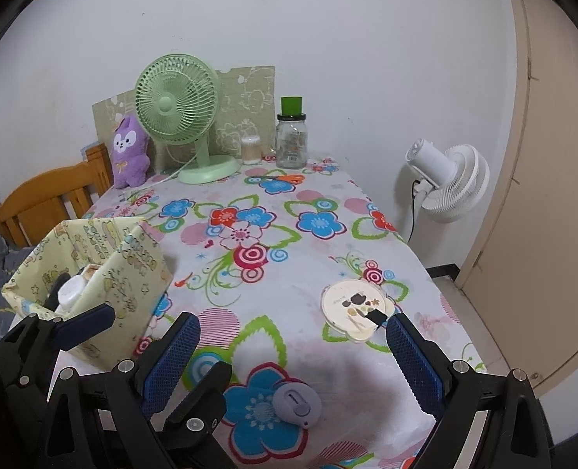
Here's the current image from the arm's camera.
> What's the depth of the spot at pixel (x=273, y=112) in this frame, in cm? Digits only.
64
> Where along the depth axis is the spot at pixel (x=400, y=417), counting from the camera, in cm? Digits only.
14
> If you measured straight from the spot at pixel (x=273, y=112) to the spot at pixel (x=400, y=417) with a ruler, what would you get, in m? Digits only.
0.73
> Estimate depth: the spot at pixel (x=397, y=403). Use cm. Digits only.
16
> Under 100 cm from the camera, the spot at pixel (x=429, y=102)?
Yes.
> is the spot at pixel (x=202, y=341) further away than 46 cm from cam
No.
